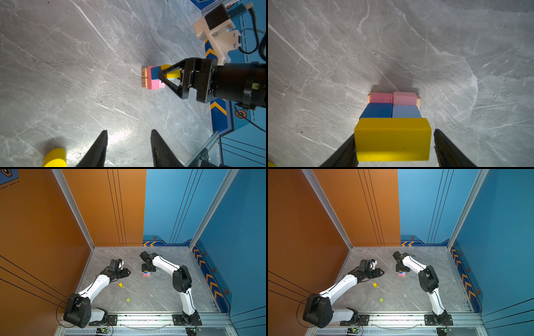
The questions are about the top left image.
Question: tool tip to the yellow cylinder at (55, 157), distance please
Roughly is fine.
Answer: 13 cm.

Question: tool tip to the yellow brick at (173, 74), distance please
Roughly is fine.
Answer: 17 cm.

